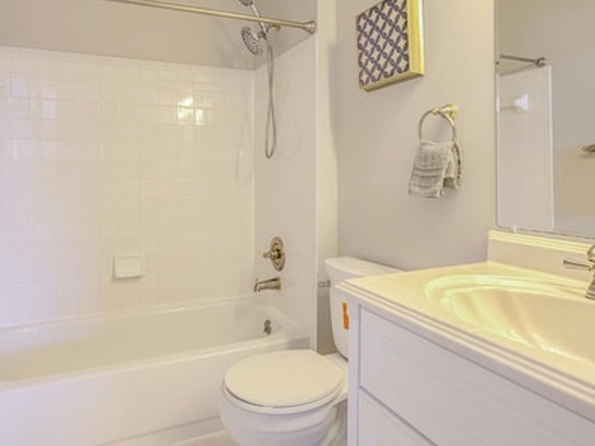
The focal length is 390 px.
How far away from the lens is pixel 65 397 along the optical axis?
148 cm

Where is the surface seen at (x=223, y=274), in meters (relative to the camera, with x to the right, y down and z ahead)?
(-0.47, 0.31, 2.43)

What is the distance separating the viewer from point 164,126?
2173 mm

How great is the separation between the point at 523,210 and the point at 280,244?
4.13 feet

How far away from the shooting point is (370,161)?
1646 mm

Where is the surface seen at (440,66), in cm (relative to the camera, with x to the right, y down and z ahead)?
(48, -53, 131)

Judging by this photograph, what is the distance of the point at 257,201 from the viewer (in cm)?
244

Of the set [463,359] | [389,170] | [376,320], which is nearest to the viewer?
[463,359]

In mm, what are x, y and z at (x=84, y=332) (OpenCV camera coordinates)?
(-1131, 571, 2033)

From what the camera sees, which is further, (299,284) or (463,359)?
(299,284)

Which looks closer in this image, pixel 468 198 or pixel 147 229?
pixel 468 198

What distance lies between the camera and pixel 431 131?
53.9 inches

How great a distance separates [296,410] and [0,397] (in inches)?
42.0

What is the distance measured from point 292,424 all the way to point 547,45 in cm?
128

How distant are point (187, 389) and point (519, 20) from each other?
1768 millimetres

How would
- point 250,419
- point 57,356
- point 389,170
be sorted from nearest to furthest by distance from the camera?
point 250,419 → point 389,170 → point 57,356

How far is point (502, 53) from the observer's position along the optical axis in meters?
1.13

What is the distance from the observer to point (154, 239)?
7.27ft

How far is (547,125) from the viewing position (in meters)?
1.07

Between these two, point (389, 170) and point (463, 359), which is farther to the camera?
point (389, 170)

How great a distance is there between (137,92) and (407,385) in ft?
6.59

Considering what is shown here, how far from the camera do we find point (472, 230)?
1279mm

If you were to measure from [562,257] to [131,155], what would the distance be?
6.47 feet
